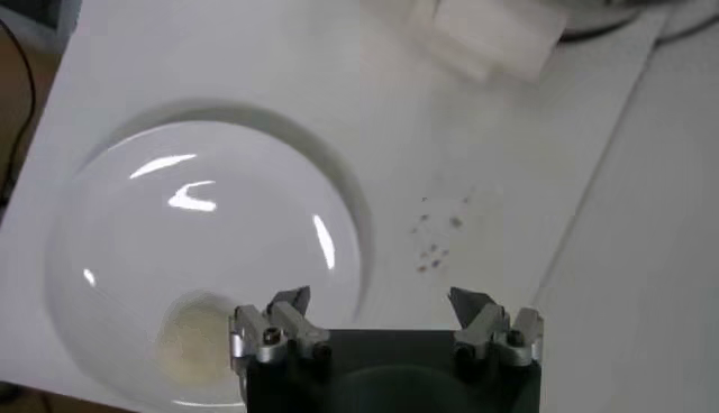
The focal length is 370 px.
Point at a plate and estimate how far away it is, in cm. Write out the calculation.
Position in the image: (203, 223)
Endpoints: (73, 359), (315, 166)
Size in the image = √((315 - 73)² + (359 - 166)²) = 310 px
Real size ≈ 32.6 cm
Depth = focal length · real size / size in the image = 370 · 32.6 / 310 = 38.9 cm
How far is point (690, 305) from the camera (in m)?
0.537
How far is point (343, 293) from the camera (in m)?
0.429
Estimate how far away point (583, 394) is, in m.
0.528
